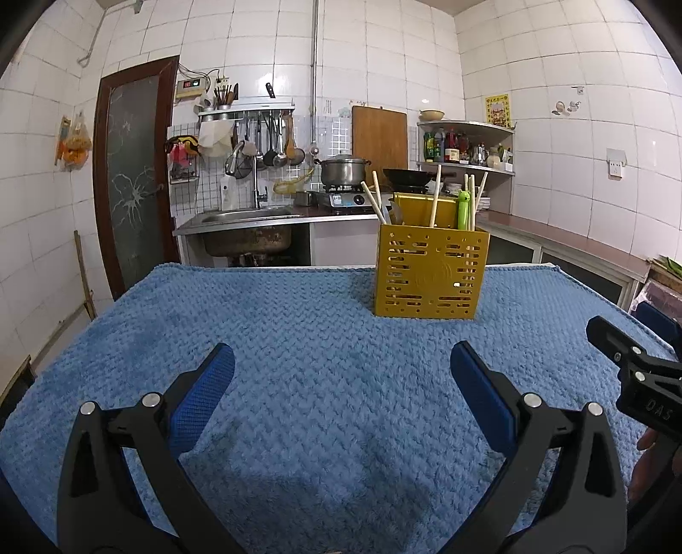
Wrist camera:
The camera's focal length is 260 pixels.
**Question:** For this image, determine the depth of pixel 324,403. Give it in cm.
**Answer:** 21.7 cm

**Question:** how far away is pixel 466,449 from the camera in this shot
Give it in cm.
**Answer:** 15.8 cm

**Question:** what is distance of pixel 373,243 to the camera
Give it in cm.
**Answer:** 136.2 cm

